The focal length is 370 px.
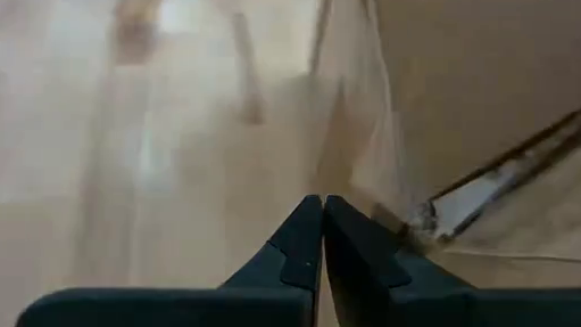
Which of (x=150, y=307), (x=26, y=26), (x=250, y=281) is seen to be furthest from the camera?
(x=26, y=26)

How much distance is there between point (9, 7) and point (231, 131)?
258mm

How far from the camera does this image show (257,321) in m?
0.03

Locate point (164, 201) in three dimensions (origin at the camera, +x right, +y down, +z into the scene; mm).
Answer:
(-86, 26, 254)

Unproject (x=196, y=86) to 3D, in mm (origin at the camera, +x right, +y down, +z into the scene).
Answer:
(-84, -69, 327)

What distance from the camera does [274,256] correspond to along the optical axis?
0.07 metres

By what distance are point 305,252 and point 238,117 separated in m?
0.25

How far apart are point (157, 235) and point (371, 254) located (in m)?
0.20

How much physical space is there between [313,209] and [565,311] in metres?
0.06

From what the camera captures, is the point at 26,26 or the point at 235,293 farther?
the point at 26,26

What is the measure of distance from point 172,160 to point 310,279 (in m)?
0.23

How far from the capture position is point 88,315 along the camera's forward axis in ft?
0.11

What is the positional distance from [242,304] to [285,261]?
33 millimetres

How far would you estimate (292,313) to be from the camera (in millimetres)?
34

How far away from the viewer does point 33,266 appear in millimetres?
210

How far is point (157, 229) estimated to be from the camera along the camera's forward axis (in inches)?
9.51

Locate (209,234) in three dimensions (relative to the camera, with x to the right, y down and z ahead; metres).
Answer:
(-0.053, 0.046, 0.244)

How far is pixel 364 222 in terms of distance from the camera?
0.09 m

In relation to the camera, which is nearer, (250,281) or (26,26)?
(250,281)

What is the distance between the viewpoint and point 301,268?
2.55 inches

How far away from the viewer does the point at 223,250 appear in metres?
0.24

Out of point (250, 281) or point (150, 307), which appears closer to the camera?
point (150, 307)

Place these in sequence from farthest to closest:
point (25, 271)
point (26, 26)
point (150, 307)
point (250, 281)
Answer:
1. point (26, 26)
2. point (25, 271)
3. point (250, 281)
4. point (150, 307)
